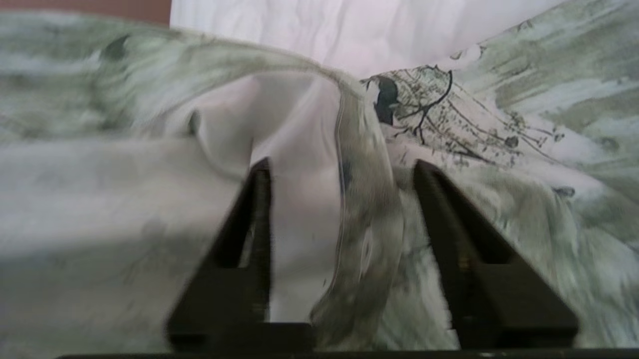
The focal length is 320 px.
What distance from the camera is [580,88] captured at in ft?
0.541

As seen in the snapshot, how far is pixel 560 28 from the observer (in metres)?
0.165

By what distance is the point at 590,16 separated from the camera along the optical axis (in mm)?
157

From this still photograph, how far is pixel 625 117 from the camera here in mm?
154

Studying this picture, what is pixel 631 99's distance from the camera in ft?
0.498

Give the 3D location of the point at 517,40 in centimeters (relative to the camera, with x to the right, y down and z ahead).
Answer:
(11.2, -7.9, 17.9)

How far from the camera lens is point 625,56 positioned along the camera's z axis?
0.495 ft

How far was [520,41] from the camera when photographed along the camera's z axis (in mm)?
178

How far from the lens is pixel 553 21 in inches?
6.56

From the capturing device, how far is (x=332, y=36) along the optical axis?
0.292 meters
